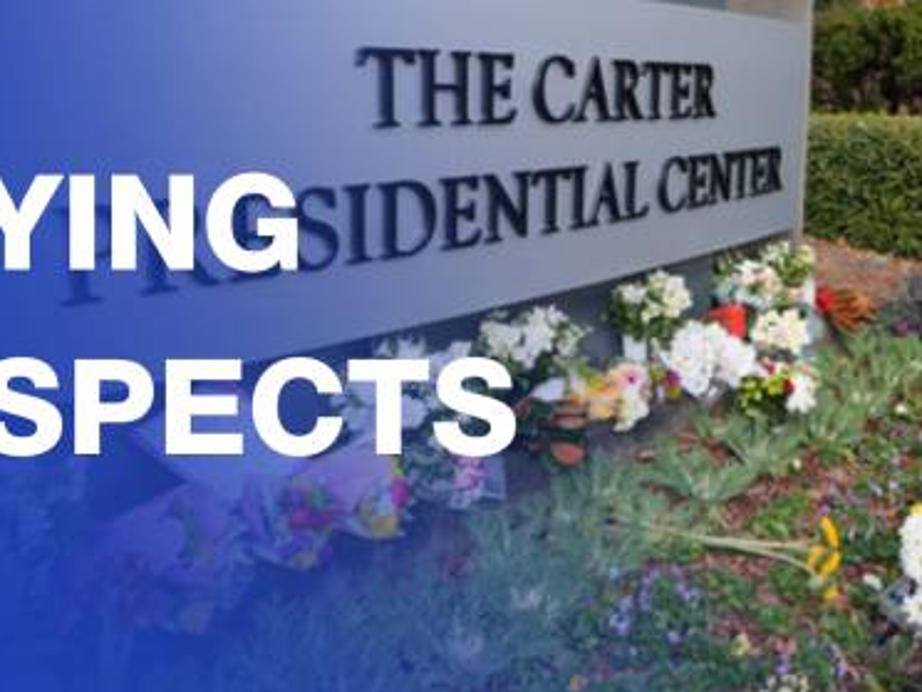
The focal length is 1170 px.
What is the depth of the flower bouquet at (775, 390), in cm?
414.1
